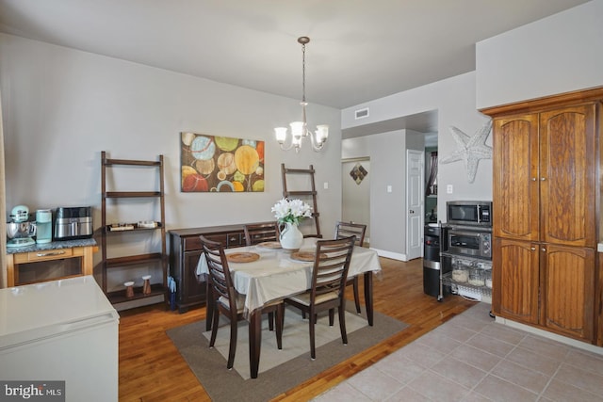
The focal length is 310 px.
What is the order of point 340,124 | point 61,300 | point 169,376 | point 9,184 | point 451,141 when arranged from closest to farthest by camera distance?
1. point 61,300
2. point 169,376
3. point 9,184
4. point 451,141
5. point 340,124

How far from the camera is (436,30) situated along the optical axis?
276 centimetres

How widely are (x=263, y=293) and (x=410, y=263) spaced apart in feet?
13.1

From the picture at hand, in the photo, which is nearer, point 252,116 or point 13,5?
point 13,5

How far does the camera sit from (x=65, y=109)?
310cm

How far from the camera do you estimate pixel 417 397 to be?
1982 mm

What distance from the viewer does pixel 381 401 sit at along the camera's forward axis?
1.95m

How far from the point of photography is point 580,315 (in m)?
2.52

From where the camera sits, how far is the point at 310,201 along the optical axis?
509cm

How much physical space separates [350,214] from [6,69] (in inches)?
256

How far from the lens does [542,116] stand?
2703 mm

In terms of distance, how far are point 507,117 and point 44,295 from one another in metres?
3.74

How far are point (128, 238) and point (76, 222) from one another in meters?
0.60

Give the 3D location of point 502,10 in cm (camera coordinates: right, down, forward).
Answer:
(163, -154, 249)

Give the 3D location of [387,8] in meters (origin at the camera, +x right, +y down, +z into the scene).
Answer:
(0.68, -1.52, 2.43)

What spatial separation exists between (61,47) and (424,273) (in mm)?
4725

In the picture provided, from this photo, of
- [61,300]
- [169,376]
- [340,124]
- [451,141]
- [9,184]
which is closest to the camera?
[61,300]

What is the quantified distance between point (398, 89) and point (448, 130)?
3.14 ft

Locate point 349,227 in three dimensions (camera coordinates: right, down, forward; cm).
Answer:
(57, 31, 365)

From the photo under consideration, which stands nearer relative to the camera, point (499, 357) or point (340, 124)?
point (499, 357)

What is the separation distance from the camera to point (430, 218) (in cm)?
680

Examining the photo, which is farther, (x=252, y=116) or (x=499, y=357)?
(x=252, y=116)

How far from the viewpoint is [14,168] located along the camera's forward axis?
113 inches
